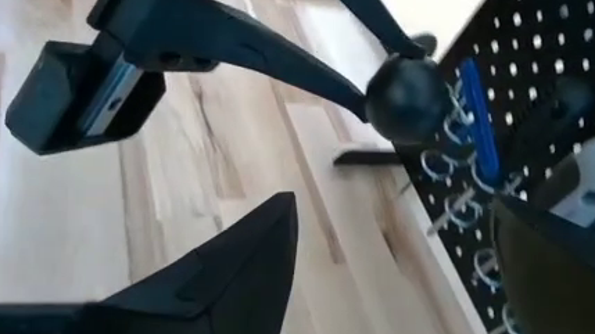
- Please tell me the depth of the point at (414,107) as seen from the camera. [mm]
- 119 mm.
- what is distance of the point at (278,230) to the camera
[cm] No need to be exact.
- 9 cm.
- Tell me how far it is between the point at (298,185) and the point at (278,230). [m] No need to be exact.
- 0.29 m.
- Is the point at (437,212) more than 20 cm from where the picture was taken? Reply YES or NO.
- YES.
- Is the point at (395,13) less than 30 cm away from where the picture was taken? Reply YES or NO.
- NO.
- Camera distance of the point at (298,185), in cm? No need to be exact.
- 38 cm.
